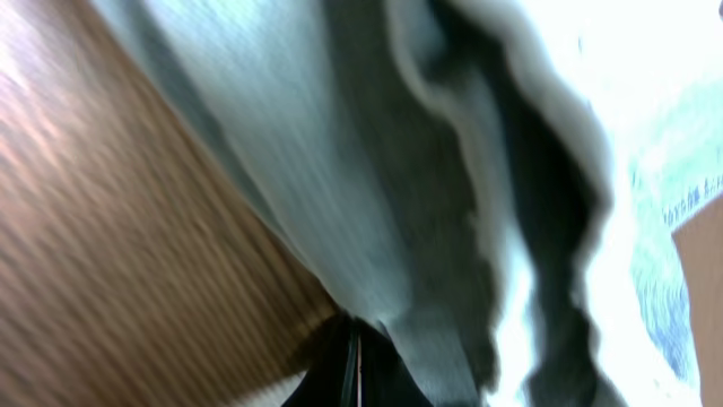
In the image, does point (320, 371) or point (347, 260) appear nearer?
point (320, 371)

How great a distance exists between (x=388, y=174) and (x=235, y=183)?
0.040 meters

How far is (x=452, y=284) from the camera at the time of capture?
0.360 feet

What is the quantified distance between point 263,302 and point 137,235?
33 mm

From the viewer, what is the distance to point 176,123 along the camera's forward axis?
7.6 cm

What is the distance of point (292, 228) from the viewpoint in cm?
9.1

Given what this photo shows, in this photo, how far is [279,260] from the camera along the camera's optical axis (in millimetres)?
91

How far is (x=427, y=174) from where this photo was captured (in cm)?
10.5

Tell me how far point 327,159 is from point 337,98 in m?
0.015

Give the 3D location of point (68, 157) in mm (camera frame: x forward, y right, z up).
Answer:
(66, -54, 9)

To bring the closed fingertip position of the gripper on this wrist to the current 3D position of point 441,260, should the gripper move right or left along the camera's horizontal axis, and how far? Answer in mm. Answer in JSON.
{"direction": "right", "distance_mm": 24}

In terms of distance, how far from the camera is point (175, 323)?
8.0 centimetres

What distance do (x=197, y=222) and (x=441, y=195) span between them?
0.065 meters

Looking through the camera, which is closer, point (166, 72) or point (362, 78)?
point (166, 72)

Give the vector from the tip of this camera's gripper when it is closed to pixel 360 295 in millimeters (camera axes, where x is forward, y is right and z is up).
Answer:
(6, 0, 9)

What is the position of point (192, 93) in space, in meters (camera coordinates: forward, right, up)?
(0.076, -0.035, 0.023)

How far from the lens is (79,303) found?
0.228 feet

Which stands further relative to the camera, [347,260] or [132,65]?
[347,260]

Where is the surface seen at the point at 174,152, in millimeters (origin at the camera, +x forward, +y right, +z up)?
(76, -39, 11)

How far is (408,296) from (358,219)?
28mm

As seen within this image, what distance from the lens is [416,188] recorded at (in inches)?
4.09

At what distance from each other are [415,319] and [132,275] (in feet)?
0.239

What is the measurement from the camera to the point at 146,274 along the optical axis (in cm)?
7.6

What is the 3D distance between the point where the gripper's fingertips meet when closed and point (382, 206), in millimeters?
34
